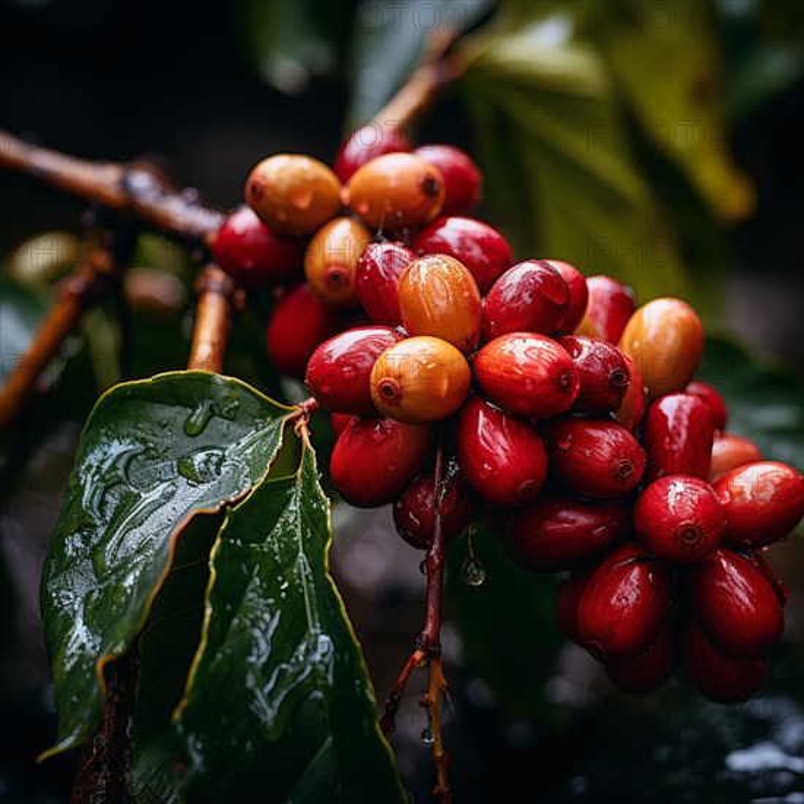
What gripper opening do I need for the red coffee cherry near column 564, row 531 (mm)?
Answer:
11 mm.
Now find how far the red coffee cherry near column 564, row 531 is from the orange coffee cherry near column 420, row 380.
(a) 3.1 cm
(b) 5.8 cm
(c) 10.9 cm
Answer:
(a)
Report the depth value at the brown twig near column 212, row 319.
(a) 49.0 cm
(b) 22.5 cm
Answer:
(b)
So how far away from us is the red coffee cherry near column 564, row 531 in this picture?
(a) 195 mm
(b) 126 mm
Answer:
(a)
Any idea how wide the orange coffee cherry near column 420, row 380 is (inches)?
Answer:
0.5 in.
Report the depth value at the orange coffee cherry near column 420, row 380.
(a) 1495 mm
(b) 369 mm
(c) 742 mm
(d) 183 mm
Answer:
(d)
